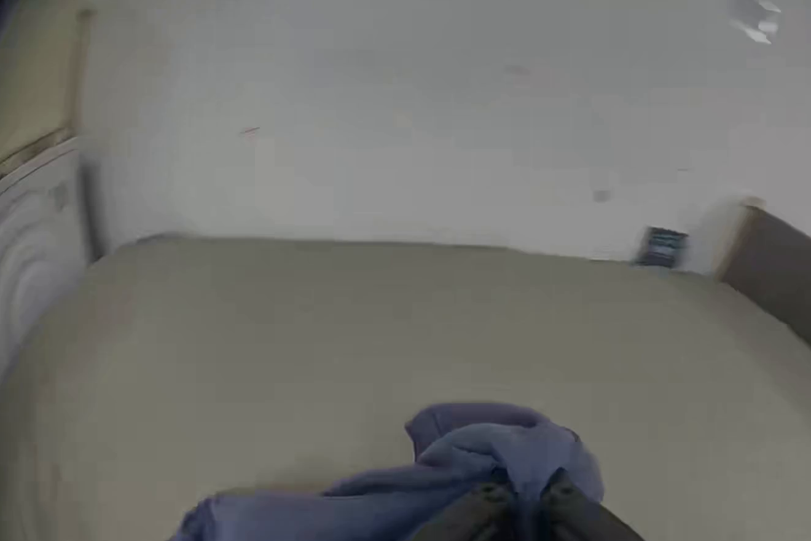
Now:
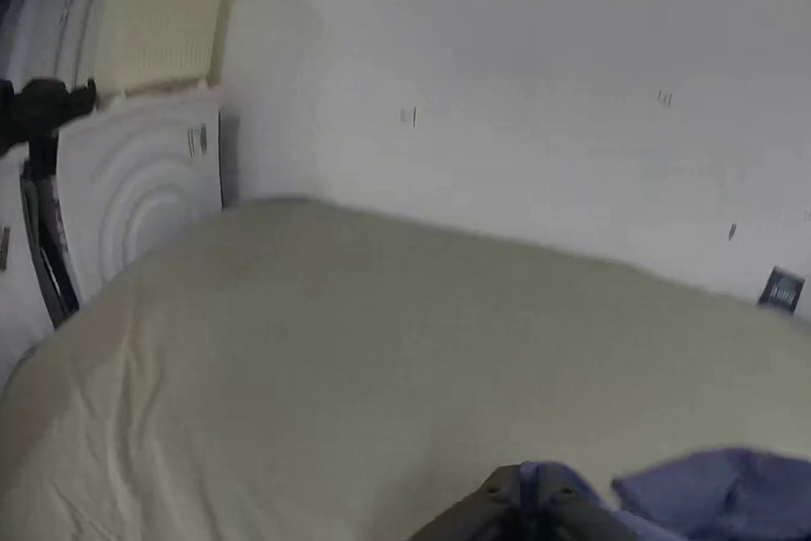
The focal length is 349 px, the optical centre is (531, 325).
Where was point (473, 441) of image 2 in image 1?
[314, 486]
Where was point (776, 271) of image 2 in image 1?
[652, 230]
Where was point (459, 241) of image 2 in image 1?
[310, 257]
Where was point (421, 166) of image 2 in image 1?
[267, 182]
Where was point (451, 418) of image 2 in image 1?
[293, 465]
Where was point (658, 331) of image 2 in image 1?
[514, 321]
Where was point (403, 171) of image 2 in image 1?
[252, 191]
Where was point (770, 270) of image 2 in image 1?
[645, 229]
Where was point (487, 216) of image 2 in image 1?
[340, 222]
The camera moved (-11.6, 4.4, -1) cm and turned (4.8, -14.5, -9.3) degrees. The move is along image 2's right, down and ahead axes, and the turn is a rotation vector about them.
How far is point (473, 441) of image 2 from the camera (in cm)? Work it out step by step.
Same point in image 1: (314, 486)
Lens distortion: too large to triangulate
Depth: about 34.8 cm
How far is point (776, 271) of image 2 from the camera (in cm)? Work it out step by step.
Same point in image 1: (652, 230)
Lens distortion: too large to triangulate
Depth: about 99.0 cm
